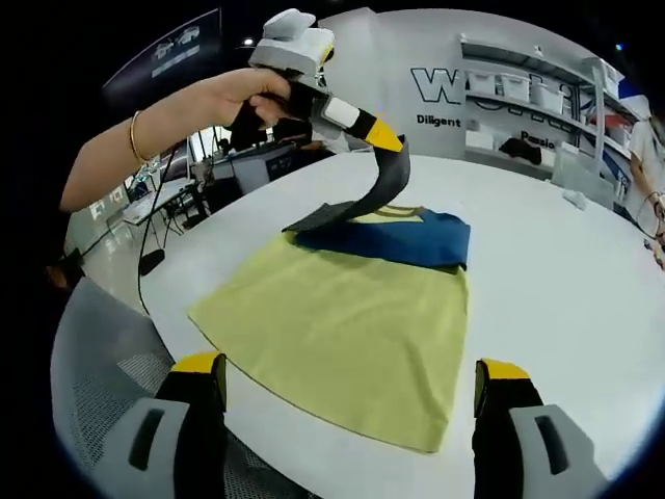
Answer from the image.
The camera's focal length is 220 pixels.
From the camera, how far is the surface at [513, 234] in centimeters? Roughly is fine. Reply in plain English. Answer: It's roughly 35 centimetres from the lens.
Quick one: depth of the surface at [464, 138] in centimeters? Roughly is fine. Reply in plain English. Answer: Estimated at 155 centimetres.
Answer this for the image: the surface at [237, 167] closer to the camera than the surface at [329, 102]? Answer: no
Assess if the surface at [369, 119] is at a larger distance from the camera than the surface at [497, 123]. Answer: no
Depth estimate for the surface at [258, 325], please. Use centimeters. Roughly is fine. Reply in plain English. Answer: It's about 25 centimetres away.
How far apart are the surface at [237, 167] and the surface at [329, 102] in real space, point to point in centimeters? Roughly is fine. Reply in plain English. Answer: Roughly 246 centimetres.
